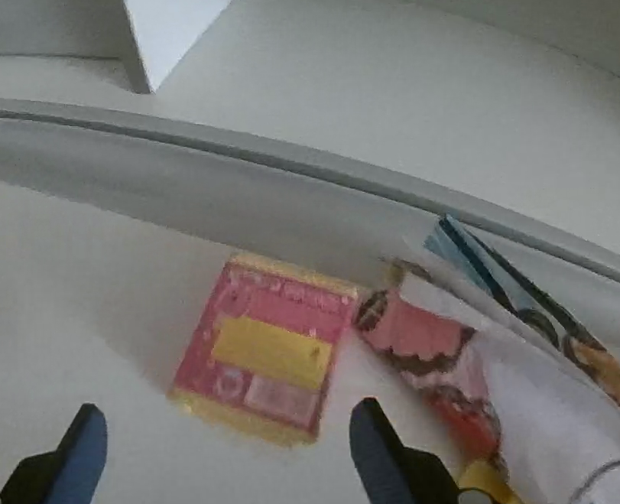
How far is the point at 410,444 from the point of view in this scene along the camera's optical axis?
13.5cm

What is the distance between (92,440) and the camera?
0.09m

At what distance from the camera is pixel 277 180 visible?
0.609 ft

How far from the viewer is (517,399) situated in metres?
0.12

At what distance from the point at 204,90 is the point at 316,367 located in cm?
15.0

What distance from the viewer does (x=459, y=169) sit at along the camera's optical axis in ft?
0.64

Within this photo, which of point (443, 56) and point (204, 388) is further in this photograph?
point (443, 56)

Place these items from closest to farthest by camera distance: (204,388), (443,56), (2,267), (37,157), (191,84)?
(204,388), (2,267), (37,157), (191,84), (443,56)

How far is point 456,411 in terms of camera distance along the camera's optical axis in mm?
125

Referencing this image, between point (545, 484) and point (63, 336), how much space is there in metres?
0.16

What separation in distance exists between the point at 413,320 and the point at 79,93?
19.6 centimetres

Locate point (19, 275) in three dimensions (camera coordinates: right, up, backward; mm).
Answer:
(-112, -7, -158)

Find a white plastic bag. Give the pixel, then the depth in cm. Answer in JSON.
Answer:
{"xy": [609, 484], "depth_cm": 10.1}

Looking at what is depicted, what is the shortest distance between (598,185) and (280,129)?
15.6 cm

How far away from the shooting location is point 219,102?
210 millimetres

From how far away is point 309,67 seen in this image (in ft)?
0.75

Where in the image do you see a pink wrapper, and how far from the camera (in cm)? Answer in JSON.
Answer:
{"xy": [426, 346], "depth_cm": 13.6}

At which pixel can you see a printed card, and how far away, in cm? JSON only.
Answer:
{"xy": [556, 331], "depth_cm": 12.3}

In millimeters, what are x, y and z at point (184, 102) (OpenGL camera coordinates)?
(-57, 72, -210)

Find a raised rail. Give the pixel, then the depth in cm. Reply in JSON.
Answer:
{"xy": [227, 170], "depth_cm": 18.8}
